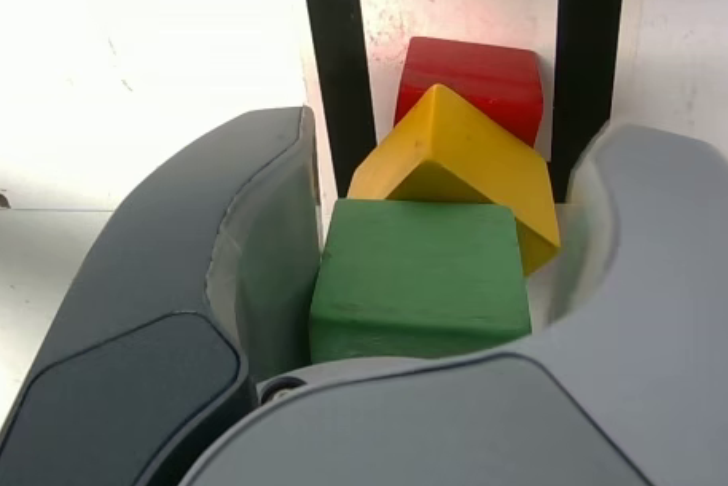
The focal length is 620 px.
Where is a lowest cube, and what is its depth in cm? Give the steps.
Position in the image: (475, 85)
Edges: (402, 76), (543, 100)
Size in pixels = sqrt((543 - 402)^2 + (100 - 76)^2) = 143 px
Real size: about 4.0 cm
Distance from the camera = focal length * real size / size in pixels = 620 * 4.0 / 143 = 17.3 cm
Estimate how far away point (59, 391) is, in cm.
6.8
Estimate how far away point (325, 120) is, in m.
0.232
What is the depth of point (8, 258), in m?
0.316
